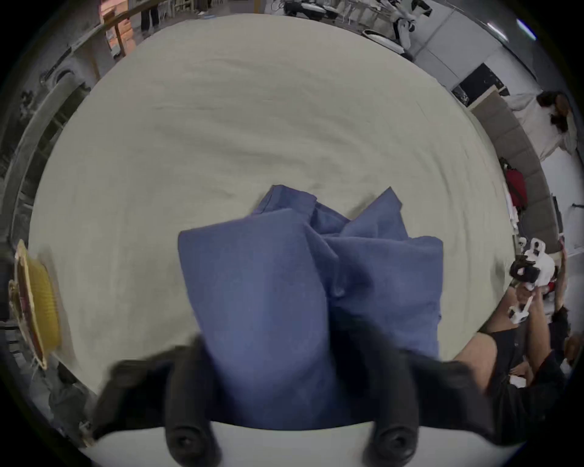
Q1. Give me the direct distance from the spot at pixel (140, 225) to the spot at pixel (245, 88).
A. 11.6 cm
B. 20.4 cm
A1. B

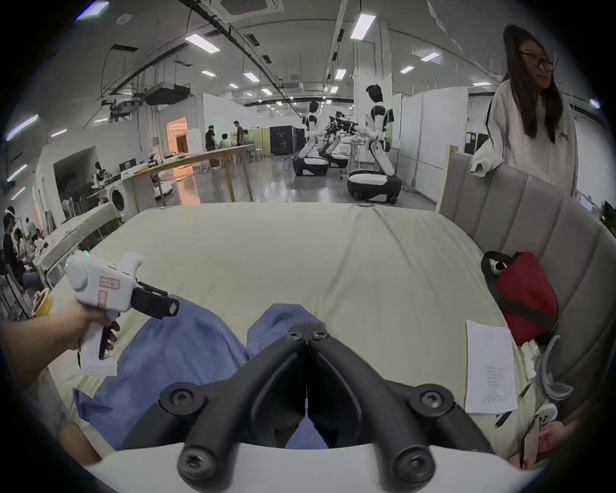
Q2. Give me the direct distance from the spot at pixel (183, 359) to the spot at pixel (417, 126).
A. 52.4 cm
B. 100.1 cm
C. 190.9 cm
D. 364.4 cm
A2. D

